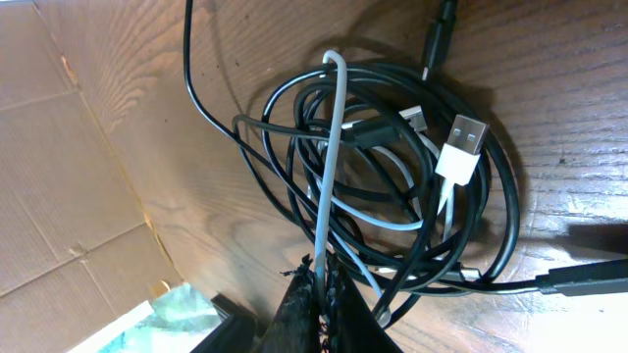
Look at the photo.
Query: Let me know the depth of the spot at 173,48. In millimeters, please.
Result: The camera is 302 mm from the spot at 173,48.
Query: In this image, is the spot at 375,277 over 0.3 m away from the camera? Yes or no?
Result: No
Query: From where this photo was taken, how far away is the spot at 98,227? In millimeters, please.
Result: Maybe 798 mm.
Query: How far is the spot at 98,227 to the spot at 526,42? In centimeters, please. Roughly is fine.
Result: That's roughly 94 cm.
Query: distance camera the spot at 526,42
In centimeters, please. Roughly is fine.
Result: Around 10 cm.
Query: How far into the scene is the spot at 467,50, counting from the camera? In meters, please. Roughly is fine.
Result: I'd say 0.12 m.
